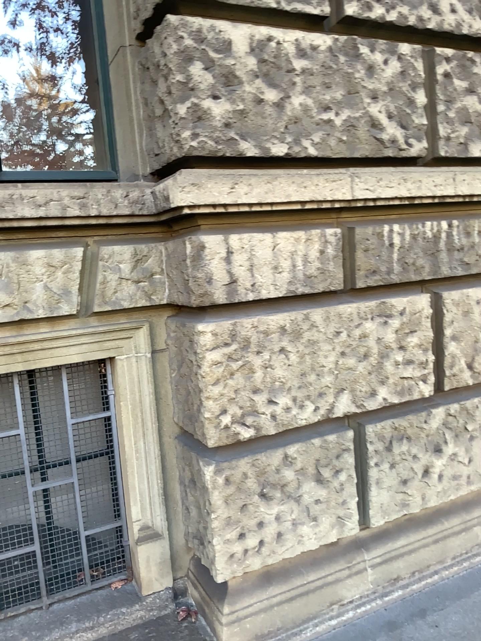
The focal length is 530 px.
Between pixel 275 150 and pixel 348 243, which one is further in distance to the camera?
pixel 348 243

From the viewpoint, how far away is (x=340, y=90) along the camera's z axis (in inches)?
80.1

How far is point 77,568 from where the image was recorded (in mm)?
2221

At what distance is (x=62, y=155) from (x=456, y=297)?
1.84 metres

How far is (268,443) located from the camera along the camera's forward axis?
6.79 ft

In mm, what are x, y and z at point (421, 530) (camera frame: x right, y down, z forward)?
(819, 982, 2400)

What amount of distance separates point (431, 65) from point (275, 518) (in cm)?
195

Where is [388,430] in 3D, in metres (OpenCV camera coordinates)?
(0.64, 0.50, 2.27)

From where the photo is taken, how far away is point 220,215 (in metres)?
1.98

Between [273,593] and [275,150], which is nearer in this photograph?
[275,150]

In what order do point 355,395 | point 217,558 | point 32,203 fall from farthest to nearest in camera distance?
point 355,395 → point 217,558 → point 32,203

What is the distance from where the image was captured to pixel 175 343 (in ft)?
6.74

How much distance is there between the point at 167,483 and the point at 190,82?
5.17ft

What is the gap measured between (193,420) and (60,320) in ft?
2.02

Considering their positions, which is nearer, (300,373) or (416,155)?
(300,373)

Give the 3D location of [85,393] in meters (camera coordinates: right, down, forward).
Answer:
(-0.64, 0.33, 2.21)

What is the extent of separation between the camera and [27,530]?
2137 millimetres

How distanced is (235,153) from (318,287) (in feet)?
1.96

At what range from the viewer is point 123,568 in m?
2.30

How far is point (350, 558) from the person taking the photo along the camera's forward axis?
224 cm

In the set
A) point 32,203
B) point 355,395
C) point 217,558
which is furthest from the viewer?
point 355,395

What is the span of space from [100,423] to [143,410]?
228 millimetres

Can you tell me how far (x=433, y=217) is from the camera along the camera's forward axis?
7.58ft
